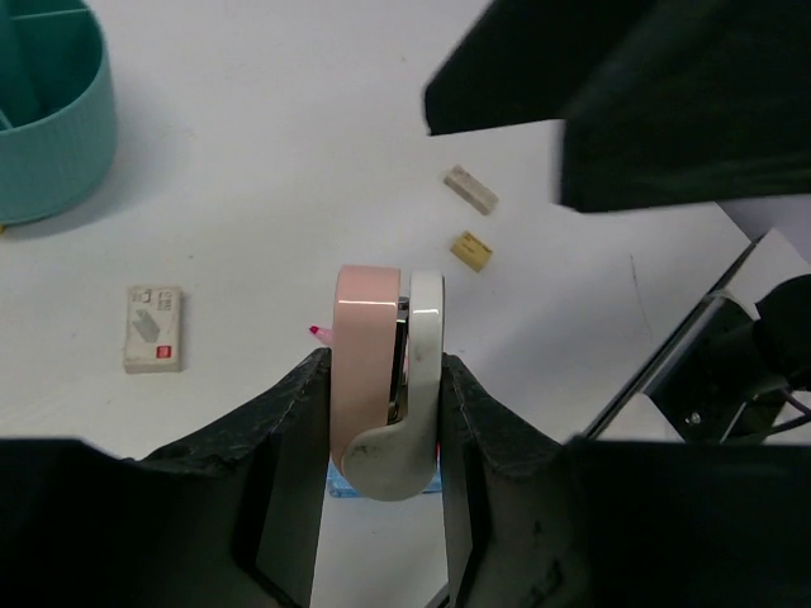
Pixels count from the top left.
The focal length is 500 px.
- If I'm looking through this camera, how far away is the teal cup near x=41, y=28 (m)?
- Roughly 0.285 metres.
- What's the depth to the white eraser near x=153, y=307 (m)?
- Roughly 0.311 metres.
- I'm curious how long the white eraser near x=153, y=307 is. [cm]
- Roughly 5.5 centimetres.
